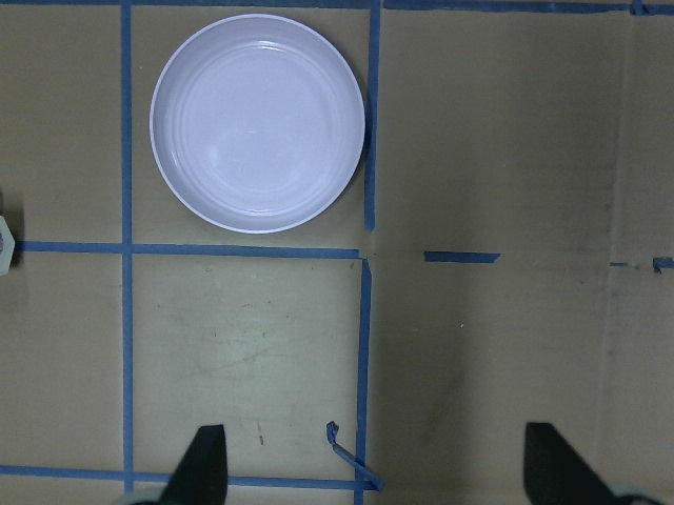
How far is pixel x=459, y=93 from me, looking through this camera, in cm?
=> 47 cm
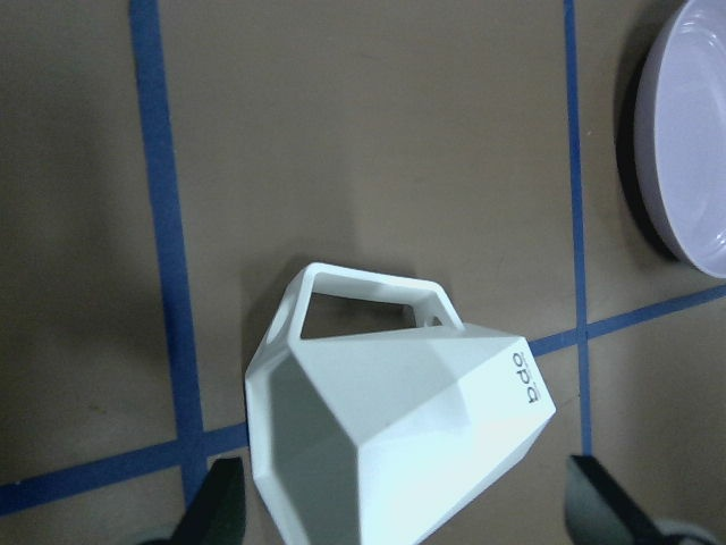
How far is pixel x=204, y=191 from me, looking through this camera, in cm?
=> 20 cm
